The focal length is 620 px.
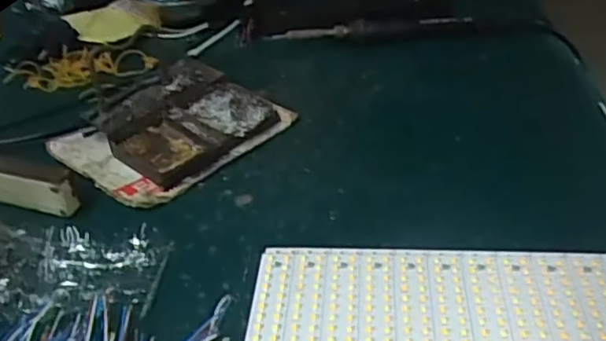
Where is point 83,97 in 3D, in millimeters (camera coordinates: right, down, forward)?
(-182, -61, 515)

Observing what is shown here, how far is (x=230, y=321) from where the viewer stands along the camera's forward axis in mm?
320

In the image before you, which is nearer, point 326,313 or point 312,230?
point 326,313

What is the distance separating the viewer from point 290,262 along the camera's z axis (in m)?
0.341

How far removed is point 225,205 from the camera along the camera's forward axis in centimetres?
40.1

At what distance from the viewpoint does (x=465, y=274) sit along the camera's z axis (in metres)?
0.325

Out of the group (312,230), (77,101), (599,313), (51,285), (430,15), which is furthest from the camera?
(430,15)

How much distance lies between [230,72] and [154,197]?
0.200m

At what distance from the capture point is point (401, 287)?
0.320 m

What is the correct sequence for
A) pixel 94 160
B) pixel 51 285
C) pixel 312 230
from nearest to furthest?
pixel 51 285, pixel 312 230, pixel 94 160

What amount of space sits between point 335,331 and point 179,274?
102mm

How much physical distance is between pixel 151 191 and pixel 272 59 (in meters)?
0.203

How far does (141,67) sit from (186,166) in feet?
0.560

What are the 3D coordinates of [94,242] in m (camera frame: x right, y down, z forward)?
(-0.124, 0.043, 0.370)

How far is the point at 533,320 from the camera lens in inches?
11.68

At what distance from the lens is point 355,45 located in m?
0.568

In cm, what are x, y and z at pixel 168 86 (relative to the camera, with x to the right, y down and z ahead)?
(-10.4, -6.5, 47.8)

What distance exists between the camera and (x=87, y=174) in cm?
43.1

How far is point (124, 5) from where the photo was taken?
607 millimetres

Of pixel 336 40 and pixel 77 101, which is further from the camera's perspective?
pixel 336 40

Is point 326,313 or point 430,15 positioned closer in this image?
point 326,313

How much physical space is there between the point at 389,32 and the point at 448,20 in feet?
0.180

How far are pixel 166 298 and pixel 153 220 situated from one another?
6.4 cm
